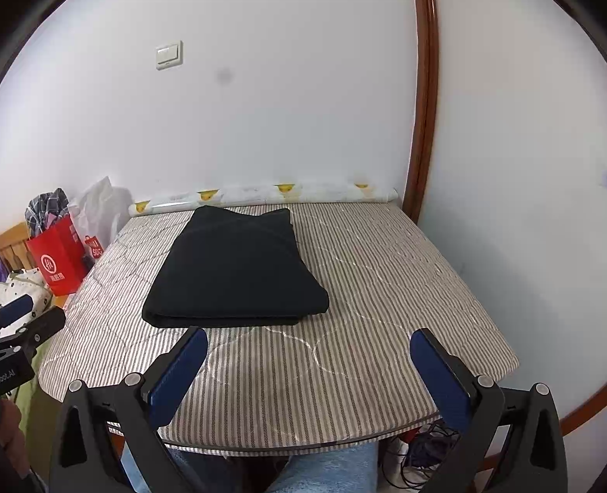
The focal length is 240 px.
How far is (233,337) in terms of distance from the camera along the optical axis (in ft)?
1.05

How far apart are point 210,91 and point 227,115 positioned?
0.10 m

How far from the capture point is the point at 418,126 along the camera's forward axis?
26.64 inches

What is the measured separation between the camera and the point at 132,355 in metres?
0.27

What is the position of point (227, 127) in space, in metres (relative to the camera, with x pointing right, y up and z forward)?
(-0.229, 0.360, 0.636)

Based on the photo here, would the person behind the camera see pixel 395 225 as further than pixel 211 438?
Yes

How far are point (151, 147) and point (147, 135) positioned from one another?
44 millimetres

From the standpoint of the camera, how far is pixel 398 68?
1.884 feet

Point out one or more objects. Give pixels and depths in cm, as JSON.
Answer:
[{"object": "striped tabletop", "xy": [382, 306], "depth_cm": 37.9}]

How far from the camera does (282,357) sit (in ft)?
0.97

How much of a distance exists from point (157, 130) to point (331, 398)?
0.82 metres

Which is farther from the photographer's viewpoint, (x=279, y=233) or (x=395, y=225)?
(x=395, y=225)

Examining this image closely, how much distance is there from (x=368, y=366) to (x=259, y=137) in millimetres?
662

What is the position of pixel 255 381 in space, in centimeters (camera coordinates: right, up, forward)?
(-6.1, -16.9, 26.3)

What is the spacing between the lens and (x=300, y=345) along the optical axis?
0.32 metres

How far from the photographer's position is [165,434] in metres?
0.18

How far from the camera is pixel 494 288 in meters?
0.50

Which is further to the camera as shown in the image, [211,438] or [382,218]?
[382,218]
